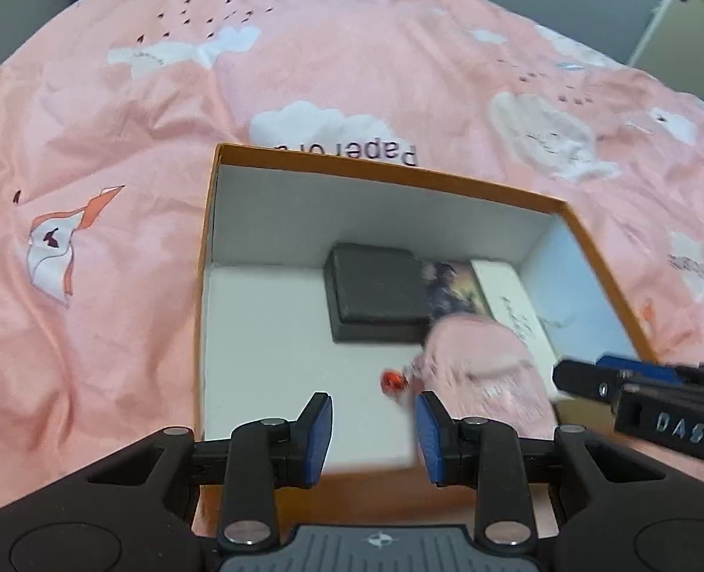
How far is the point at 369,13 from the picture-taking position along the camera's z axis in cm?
50.8

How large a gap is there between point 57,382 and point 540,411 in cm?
32.7

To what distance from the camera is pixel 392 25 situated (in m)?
0.494

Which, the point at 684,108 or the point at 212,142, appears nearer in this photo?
the point at 212,142

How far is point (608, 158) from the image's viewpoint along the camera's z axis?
590mm

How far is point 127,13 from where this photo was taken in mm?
563

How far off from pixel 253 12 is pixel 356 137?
39.5 cm

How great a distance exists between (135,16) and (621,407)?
0.792m

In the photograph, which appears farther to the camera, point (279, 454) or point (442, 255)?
point (442, 255)

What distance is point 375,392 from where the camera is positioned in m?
0.322

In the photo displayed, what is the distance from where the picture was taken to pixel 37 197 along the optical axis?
0.338 m

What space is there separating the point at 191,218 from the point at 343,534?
1.134 feet

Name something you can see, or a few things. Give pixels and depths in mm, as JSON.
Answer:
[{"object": "red bead", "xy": [393, 381], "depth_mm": 325}, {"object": "pink cloud-print quilt", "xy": [317, 49], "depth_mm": 454}]

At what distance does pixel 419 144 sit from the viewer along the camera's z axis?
0.432m

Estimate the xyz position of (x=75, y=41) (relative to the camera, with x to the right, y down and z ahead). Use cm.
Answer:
(-41.4, -36.1, 48.9)

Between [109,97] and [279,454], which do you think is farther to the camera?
[109,97]

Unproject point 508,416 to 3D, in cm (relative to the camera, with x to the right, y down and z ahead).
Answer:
(10.1, 8.4, 26.7)

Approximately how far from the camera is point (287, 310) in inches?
13.78
